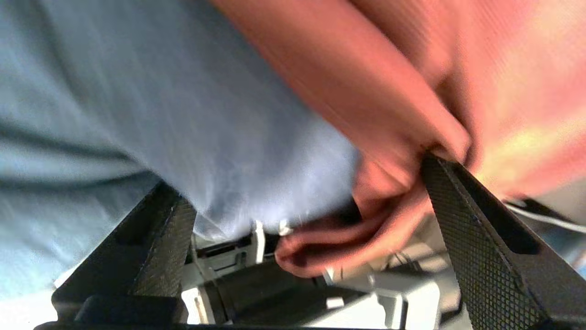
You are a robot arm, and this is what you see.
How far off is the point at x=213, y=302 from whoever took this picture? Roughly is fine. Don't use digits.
thirty-seven centimetres
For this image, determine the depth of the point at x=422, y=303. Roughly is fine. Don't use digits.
thirty-six centimetres
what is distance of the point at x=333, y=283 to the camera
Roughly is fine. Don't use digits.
thirty-seven centimetres
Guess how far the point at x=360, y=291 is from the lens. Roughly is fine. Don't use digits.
thirty-five centimetres
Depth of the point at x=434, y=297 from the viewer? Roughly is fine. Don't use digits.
thirty-seven centimetres
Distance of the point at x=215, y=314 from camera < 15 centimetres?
no
